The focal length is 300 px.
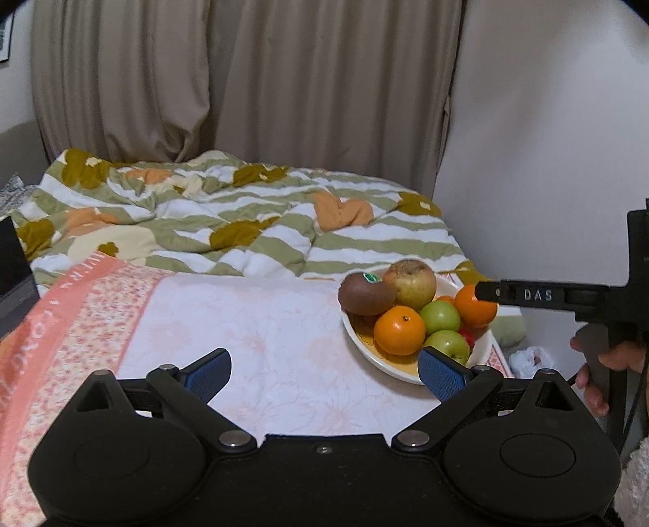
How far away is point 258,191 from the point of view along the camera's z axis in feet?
3.455

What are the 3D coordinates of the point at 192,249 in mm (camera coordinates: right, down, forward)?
(-353, -88, 748)

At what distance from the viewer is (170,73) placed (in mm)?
930

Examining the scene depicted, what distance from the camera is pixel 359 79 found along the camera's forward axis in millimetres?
1137

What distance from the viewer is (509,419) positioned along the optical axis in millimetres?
61

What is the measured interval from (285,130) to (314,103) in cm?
19.4

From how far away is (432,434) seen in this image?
63 millimetres

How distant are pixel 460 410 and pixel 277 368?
26.3 centimetres

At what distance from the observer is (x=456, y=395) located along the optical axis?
8.1 centimetres

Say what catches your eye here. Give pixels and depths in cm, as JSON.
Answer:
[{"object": "large orange", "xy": [473, 309], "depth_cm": 34.1}]

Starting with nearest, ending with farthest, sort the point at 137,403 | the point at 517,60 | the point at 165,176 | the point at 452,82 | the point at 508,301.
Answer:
1. the point at 137,403
2. the point at 508,301
3. the point at 517,60
4. the point at 165,176
5. the point at 452,82

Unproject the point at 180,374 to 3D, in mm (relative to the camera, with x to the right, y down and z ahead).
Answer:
(-56, 35, 104)

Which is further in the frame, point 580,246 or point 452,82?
point 452,82

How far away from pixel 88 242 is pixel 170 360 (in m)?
0.640

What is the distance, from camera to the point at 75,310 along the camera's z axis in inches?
12.39

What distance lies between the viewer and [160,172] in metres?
0.992

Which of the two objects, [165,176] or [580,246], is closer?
[580,246]

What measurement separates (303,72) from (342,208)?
0.725m
